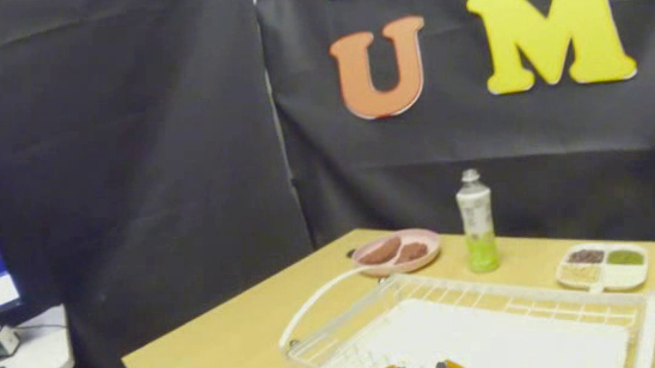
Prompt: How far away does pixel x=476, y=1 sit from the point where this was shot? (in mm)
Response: Estimated at 781 mm.

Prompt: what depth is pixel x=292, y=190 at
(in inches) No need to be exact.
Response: Its depth is about 49 in.

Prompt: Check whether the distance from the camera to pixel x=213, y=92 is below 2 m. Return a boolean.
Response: True

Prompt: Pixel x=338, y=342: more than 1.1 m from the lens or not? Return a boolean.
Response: False

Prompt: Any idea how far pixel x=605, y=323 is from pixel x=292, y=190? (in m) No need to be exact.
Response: They're about 1.01 m apart.

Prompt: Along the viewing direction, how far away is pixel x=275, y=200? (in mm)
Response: 1202 mm.

